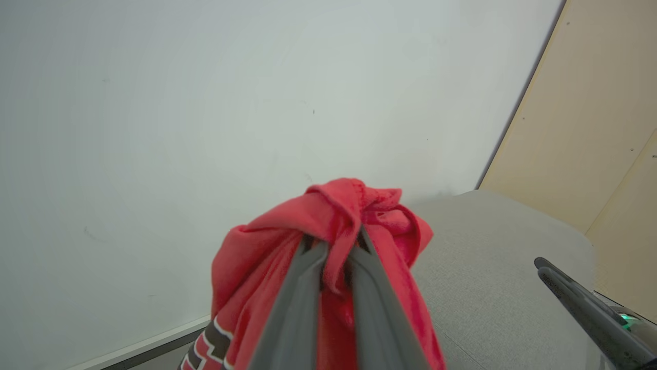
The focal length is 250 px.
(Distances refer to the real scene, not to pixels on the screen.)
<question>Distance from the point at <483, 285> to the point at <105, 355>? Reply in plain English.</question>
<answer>That's roughly 31.8 in.</answer>
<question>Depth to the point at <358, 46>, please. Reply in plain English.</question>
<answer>Close to 22.6 in.</answer>
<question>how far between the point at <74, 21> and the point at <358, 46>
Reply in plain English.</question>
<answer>Roughly 19.6 in.</answer>
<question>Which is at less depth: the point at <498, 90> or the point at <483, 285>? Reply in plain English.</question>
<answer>The point at <483, 285> is closest.</answer>
